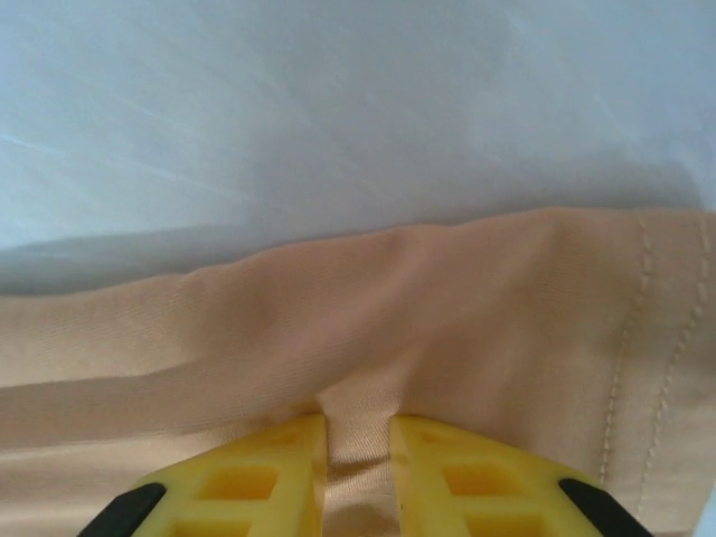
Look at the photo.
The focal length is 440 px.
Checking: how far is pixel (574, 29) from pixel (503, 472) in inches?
About 2.5 inches.
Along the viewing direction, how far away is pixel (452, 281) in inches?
About 2.7 inches.
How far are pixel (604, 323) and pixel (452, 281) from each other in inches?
About 1.1 inches.
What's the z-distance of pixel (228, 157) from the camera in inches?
About 2.6 inches.
